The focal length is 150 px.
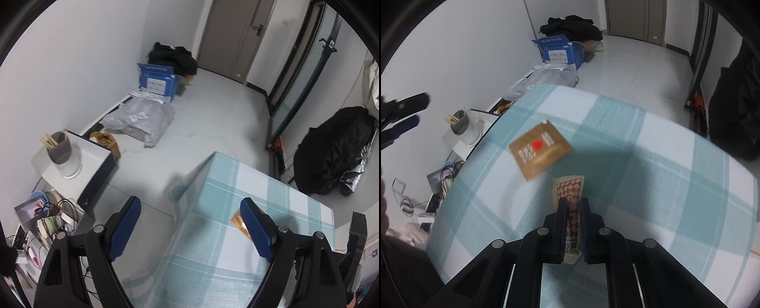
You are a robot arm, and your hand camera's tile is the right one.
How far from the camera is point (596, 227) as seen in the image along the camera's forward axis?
7.8 centimetres

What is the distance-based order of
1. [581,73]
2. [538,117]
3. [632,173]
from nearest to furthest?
[632,173] < [538,117] < [581,73]

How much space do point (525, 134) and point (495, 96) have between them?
0.843 metres

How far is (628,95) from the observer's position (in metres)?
0.791

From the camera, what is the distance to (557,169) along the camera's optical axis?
0.147m

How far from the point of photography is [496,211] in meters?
0.135

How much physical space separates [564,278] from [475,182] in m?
0.151

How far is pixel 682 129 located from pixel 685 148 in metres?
0.028

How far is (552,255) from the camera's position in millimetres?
58

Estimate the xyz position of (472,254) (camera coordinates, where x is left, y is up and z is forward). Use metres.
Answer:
(0.112, -0.111, 0.110)

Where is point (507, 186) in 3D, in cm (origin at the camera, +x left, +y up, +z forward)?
(6.9, -3.4, 14.8)

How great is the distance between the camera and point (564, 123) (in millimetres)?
177

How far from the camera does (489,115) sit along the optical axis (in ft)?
1.983

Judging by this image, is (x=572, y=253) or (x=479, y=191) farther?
(x=479, y=191)

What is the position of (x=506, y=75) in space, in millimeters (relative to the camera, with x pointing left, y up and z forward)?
(424, 523, 803)

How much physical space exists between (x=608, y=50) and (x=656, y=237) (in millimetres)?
1631

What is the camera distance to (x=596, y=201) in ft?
0.410

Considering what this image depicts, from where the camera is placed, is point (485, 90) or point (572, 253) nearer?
point (572, 253)

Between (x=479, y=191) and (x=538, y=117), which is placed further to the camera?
(x=538, y=117)

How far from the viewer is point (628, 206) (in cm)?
11.7

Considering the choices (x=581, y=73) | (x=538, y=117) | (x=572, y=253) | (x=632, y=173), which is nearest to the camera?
(x=572, y=253)

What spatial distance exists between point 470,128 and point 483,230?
60.4cm

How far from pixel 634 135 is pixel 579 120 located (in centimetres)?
6.6
